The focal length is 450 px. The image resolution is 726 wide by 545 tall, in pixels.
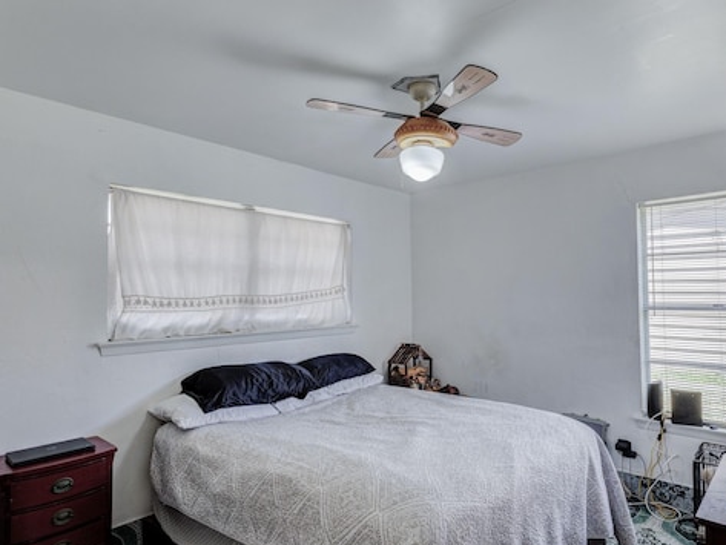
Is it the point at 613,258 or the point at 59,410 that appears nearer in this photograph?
the point at 59,410

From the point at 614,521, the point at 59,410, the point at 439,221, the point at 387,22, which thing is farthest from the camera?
the point at 439,221

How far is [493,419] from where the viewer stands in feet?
8.24

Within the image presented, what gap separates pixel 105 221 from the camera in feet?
9.28

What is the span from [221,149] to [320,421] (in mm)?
2040

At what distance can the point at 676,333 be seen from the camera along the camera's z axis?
3.03 m

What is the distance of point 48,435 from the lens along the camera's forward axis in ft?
8.42

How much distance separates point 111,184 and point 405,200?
272 centimetres

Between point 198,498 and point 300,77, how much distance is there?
2.15 meters

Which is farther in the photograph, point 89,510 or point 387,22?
point 89,510

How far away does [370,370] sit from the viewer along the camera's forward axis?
12.6 ft

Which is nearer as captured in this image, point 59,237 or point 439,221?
point 59,237

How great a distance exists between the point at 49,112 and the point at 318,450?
2370 mm

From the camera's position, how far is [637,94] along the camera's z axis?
2309 mm

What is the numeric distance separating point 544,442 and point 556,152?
7.23ft

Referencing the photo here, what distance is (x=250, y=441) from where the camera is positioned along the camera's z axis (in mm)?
2350

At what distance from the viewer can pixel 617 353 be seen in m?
3.22

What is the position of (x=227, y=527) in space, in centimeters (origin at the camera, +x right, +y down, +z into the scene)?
(-60, 116, 207)

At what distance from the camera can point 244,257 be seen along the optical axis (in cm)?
346

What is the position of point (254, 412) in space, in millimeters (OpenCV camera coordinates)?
(-670, 879, 2864)

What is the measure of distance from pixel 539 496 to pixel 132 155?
2.96m

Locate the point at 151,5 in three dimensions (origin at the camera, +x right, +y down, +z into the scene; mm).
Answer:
(-787, -1005, 1780)

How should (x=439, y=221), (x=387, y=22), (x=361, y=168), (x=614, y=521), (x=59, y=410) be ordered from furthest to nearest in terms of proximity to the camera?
(x=439, y=221) → (x=361, y=168) → (x=59, y=410) → (x=614, y=521) → (x=387, y=22)
